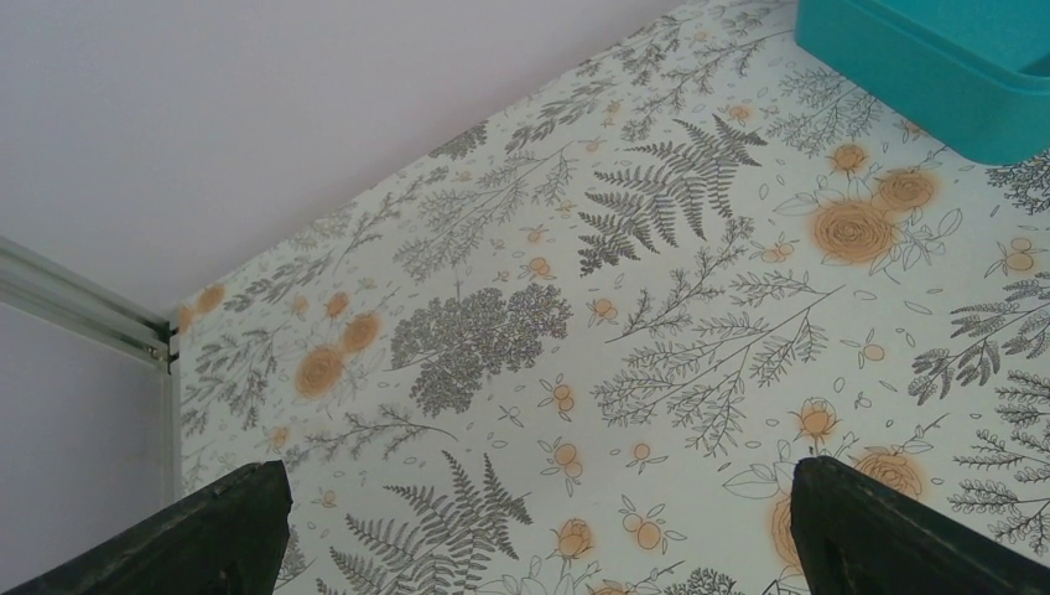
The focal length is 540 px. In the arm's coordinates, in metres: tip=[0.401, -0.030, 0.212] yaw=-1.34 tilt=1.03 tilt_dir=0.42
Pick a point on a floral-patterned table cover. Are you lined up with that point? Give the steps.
Floral-patterned table cover: pixel (694, 282)
Where the gripper would land if it went straight down: (665, 579)
Gap right in the image ≈ 0.039 m
Gap up in the image ≈ 0.161 m
Image right, in the arm's axes = (cos(yaw), sin(yaw)) = (cos(-1.34), sin(-1.34)) = (0.229, -0.973)
Image up, in the arm's axes = (-sin(yaw), cos(yaw)) = (0.973, 0.229)
Move = gap right · image right + gap up · image up = 0.039 · (0.229, -0.973) + 0.161 · (0.973, 0.229) = (0.166, -0.001) m
Target = tip + move = (0.401, -0.030) + (0.166, -0.001) = (0.567, -0.031) m
Length of the move = √(0.166² + (-0.001)²) = 0.166 m
Lined up (within 0.02 m)? 0.166 ≥ 0.02, so no
